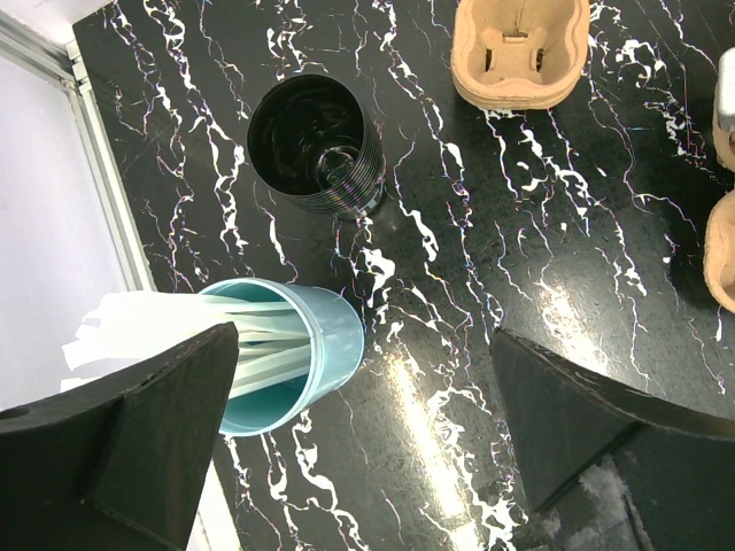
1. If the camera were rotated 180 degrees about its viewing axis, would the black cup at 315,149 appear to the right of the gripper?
yes
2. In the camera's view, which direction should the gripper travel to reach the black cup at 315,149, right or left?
left
